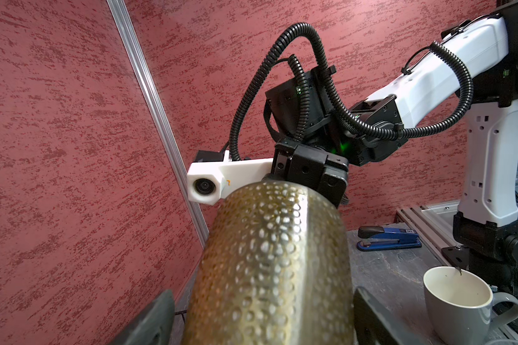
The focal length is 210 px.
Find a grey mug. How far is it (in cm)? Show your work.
Pixel: (462, 329)
Endpoints: (445, 343), (481, 278)
Apparent size = sqrt((481 - 445)**2 + (343 - 278)**2) = 74 px
Actual size ~ 11.6 cm
Distance = focal length * actual size / apparent size = 210 * 11.6 / 74 = 32.9 cm
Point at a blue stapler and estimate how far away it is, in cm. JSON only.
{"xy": [379, 237], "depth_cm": 58.6}
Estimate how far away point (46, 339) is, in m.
0.35
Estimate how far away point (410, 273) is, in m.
0.50
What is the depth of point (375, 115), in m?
0.23
